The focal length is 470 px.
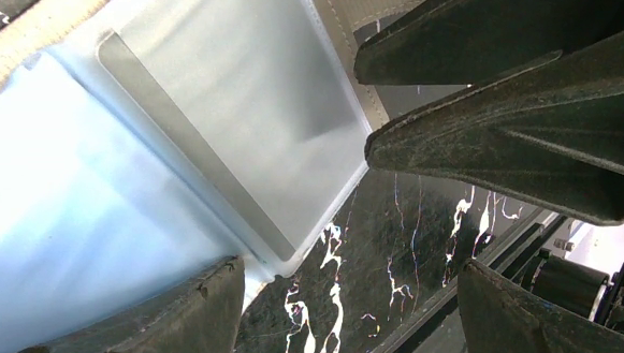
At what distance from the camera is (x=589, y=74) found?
97 mm

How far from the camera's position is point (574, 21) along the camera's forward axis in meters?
0.137

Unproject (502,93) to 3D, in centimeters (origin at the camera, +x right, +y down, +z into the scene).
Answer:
(4.6, -2.0, 10.9)

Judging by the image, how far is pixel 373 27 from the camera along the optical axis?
176 mm

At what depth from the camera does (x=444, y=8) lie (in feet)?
0.434

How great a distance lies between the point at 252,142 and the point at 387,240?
0.106m

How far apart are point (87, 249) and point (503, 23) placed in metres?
0.128

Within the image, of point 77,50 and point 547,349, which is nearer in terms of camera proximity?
point 547,349

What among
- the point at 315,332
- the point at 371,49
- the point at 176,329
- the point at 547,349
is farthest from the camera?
the point at 315,332

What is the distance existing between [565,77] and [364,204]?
4.34 inches

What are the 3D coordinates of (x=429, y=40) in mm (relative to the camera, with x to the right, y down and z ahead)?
(36, -41, 141)

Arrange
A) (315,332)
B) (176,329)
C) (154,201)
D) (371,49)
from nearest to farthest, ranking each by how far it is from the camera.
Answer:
1. (176,329)
2. (154,201)
3. (371,49)
4. (315,332)

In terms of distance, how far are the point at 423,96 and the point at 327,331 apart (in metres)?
0.114

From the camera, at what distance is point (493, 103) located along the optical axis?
4.30 inches

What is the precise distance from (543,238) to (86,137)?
1.351ft

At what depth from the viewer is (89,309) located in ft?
0.373

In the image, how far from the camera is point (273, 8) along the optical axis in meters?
0.133

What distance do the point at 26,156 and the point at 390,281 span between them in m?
0.175

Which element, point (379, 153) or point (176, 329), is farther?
point (379, 153)

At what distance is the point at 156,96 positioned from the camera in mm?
116

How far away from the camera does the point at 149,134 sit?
0.384ft

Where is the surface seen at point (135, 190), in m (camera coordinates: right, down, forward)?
(-0.042, 0.004, 0.117)

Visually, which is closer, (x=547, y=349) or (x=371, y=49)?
(x=547, y=349)
